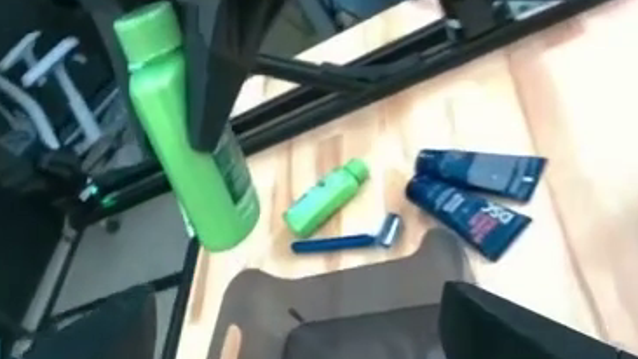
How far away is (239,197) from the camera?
22.1 centimetres

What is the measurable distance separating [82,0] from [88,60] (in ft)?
7.84

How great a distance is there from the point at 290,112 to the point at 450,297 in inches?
24.86

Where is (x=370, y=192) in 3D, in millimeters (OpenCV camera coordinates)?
(49, 14, 575)

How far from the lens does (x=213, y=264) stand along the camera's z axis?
62.7 centimetres

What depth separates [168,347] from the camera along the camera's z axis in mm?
572

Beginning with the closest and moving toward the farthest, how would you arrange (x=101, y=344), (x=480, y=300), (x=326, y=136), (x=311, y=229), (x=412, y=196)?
(x=101, y=344) < (x=480, y=300) < (x=412, y=196) < (x=311, y=229) < (x=326, y=136)

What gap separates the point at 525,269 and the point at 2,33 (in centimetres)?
289.2

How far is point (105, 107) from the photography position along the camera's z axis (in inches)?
93.55

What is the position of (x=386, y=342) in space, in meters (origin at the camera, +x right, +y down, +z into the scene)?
(0.052, 0.129, 0.449)

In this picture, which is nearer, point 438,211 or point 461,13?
point 438,211

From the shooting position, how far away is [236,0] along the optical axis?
0.21 meters

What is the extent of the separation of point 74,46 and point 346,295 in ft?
7.14

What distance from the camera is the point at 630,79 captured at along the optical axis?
19.97 inches

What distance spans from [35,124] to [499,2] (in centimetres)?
200.9

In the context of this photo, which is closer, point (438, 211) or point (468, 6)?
point (438, 211)

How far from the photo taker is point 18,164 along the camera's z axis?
75.6 cm

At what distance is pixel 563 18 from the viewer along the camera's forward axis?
598 mm

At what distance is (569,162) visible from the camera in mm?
480

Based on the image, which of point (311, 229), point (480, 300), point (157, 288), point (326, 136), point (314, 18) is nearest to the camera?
point (480, 300)

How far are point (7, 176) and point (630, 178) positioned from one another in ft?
2.43

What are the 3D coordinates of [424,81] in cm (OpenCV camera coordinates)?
(11.4, -10.7, 65.1)

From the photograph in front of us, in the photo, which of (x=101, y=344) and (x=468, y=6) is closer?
(x=101, y=344)
